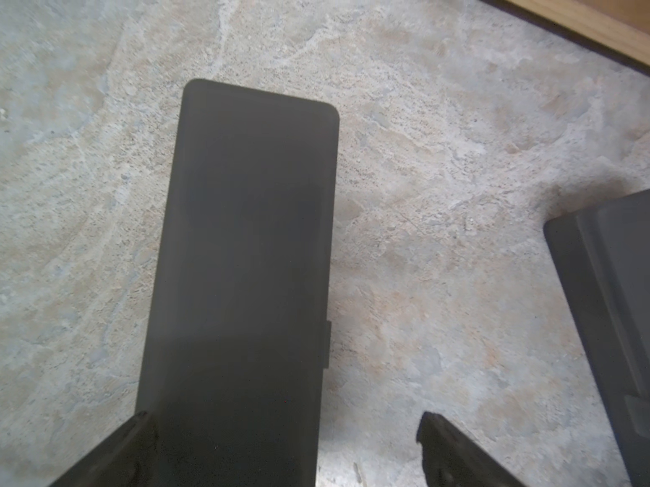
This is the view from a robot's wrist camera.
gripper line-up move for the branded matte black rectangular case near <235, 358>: Left: 2.1 centimeters; up: 1.1 centimeters
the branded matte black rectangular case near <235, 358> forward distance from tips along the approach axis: 1.6 centimeters
